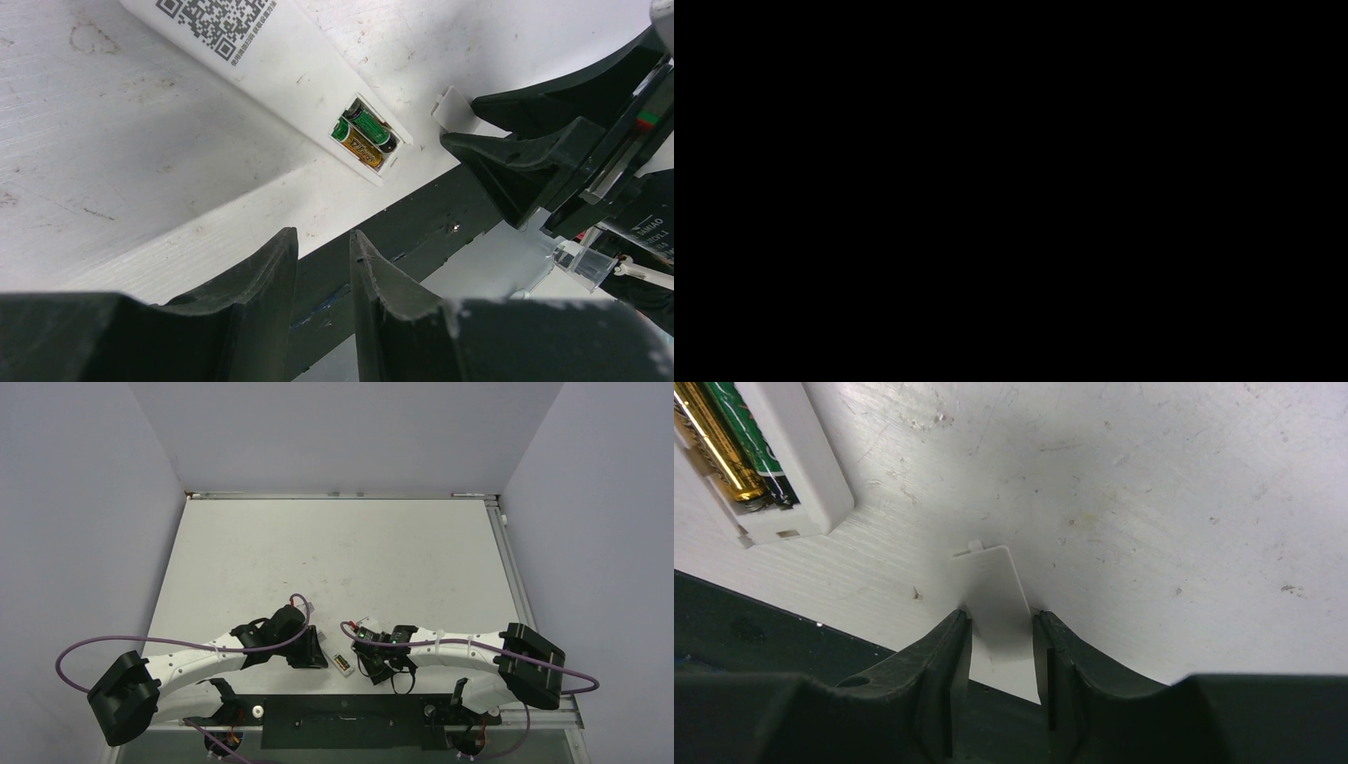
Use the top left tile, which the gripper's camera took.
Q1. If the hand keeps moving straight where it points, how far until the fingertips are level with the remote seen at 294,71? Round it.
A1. 0.04 m

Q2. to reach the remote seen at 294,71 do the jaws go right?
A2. No

